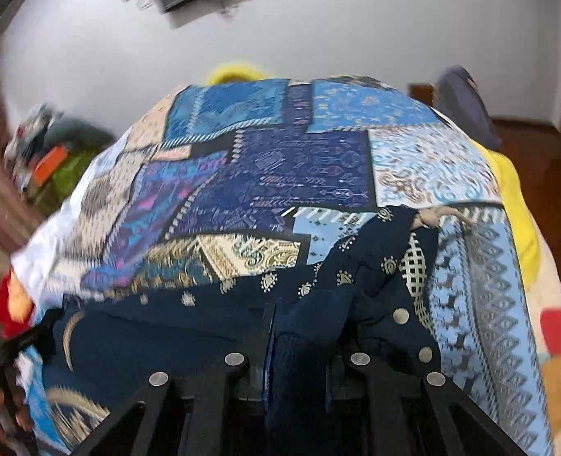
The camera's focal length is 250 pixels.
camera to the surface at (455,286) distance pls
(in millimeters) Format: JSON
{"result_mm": 140}
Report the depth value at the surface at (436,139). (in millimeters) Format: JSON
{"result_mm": 231}
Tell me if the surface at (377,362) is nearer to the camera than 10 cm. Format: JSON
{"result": true}
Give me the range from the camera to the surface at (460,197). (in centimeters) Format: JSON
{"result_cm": 17.7}
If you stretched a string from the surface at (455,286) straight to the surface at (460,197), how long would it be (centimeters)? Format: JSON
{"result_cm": 8.5}
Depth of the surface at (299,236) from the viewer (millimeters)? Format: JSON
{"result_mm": 193}
